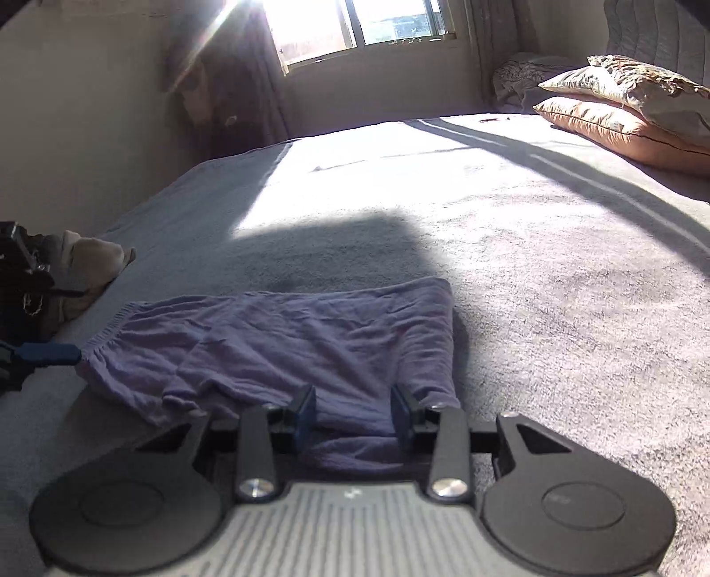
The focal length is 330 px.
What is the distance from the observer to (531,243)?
0.280 metres

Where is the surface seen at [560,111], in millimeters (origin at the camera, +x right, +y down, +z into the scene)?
(612, -593, 703)

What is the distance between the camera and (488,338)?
0.669 ft

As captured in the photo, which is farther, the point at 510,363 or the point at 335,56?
the point at 335,56

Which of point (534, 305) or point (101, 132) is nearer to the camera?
point (534, 305)

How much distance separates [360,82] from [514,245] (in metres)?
2.259

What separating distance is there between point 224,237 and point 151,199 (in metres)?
0.986

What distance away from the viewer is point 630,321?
0.175m

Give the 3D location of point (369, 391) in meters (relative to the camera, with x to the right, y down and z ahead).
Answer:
(0.009, 0.046, 0.189)

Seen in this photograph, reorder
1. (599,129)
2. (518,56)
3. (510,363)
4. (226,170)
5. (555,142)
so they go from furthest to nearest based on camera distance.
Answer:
(518,56) > (226,170) > (555,142) > (599,129) > (510,363)

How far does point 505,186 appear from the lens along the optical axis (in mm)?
414

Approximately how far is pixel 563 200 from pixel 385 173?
32.9cm

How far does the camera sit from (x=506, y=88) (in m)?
1.476

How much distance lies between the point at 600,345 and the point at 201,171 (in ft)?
5.094

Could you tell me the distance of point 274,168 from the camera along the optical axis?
911 mm

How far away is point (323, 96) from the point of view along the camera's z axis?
2014 mm

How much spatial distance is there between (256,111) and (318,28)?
835 mm

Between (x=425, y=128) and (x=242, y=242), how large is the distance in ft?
2.888

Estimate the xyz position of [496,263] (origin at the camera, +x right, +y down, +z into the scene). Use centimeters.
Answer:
(12.5, -4.2, 26.9)

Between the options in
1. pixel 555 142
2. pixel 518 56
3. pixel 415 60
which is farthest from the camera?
pixel 415 60

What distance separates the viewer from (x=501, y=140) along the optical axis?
685 millimetres

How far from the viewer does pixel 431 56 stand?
5.668ft

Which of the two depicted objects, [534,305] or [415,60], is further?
[415,60]
